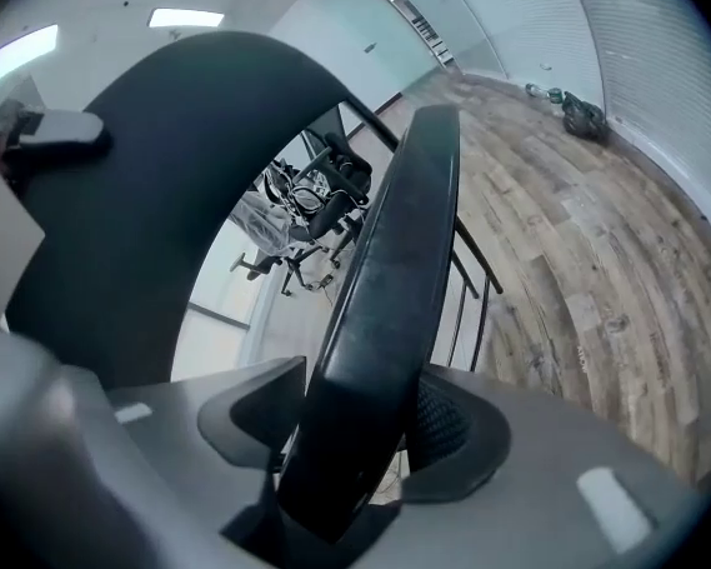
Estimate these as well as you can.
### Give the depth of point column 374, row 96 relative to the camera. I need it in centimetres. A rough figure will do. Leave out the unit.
239

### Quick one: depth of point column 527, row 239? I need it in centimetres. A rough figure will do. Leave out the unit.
60

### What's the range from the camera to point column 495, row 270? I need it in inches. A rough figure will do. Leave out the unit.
26

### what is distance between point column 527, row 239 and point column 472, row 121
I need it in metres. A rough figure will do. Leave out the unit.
1.20

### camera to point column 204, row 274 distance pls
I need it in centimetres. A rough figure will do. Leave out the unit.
200

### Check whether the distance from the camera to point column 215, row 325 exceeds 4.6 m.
No

